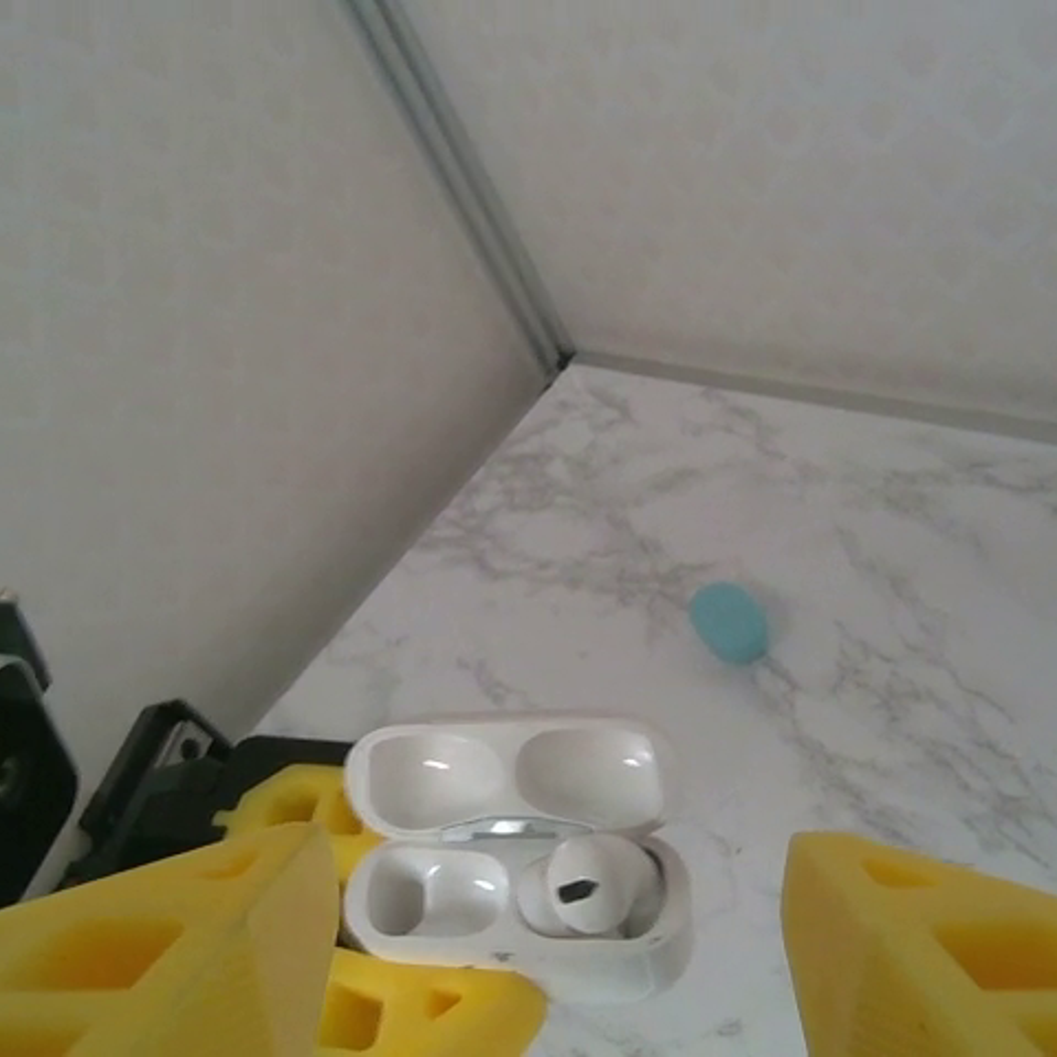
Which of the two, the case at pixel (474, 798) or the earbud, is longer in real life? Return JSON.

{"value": "case"}

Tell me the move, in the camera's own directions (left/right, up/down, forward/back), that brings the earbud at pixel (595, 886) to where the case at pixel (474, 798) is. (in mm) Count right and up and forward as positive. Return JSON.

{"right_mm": -21, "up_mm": 9, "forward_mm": 17}

